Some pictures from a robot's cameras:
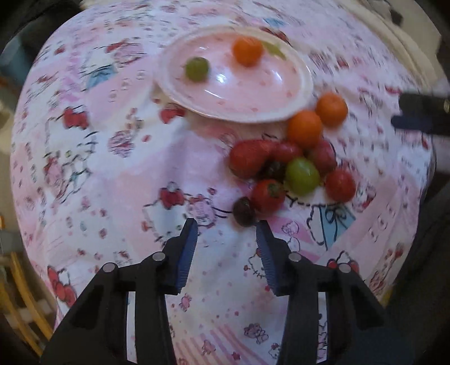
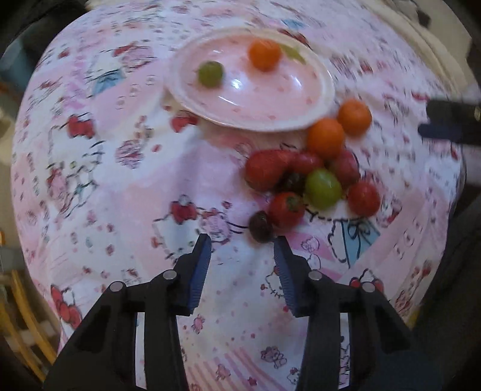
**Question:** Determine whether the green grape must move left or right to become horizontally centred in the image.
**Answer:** left

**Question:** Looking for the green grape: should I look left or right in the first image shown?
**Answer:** right

